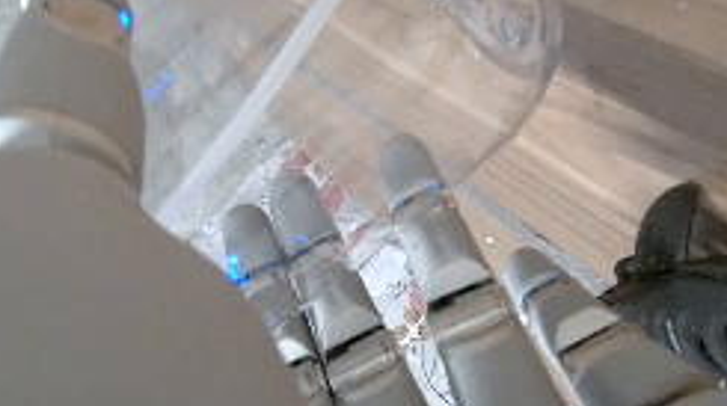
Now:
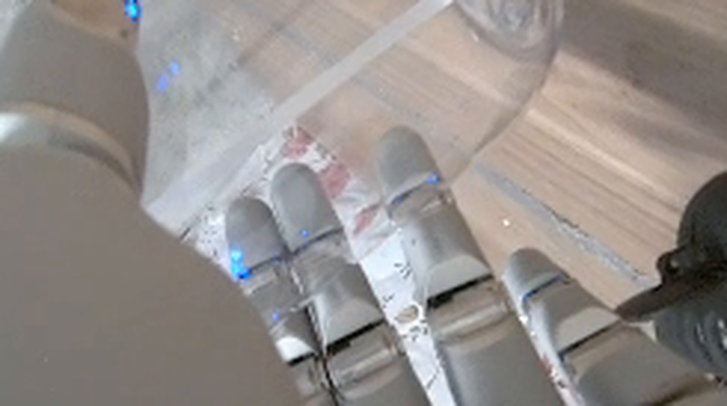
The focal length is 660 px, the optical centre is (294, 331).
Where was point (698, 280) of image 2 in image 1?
[647, 281]
